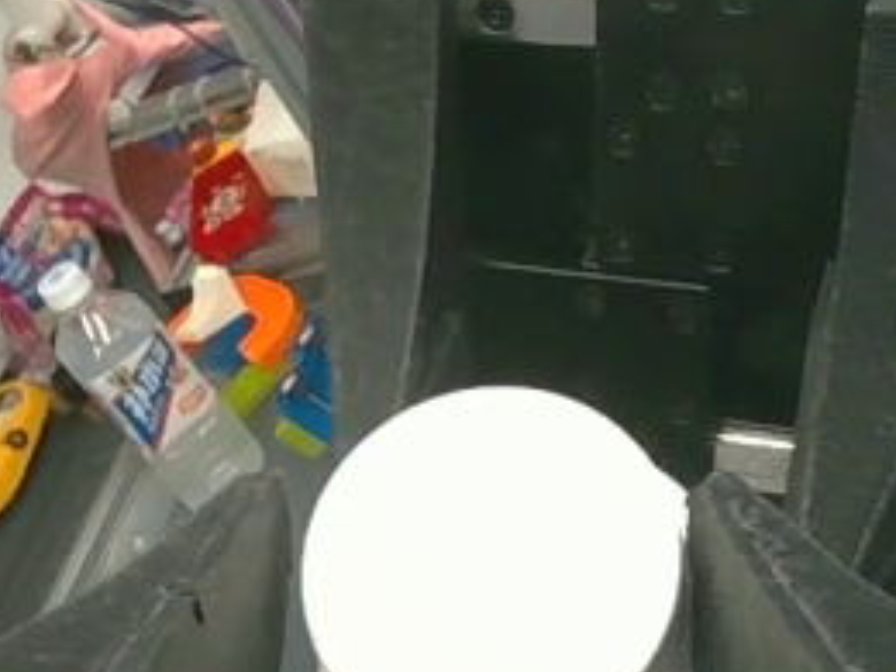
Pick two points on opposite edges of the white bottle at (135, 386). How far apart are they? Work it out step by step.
Real span ≈ 6.1 cm
Opposite edges: (107, 411), (180, 348)
Apparent span = √((180 − 107)² + (411 − 348)²) = 96 px
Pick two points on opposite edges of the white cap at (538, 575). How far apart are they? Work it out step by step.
Real span ≈ 3.8 cm
Opposite edges: (304, 575), (680, 575)
Apparent span = 680 − 304 = 376 px
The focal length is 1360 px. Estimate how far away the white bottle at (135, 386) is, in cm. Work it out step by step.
Depth = focal length × real span ÷ apparent span = 1360 × 6.1 ÷ 96 = 86.4 cm
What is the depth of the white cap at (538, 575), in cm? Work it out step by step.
Depth = focal length × real span ÷ apparent span = 1360 × 3.8 ÷ 376 = 13.7 cm
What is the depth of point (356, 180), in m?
0.198
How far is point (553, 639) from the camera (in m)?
0.130
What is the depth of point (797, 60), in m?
0.190
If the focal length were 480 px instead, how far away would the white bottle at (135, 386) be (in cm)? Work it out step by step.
Depth = focal length × real span ÷ apparent span = 480 × 6.1 ÷ 96 = 30.5 cm
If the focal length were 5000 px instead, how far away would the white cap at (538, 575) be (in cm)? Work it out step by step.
Depth = focal length × real span ÷ apparent span = 5000 × 3.8 ÷ 376 = 50.5 cm
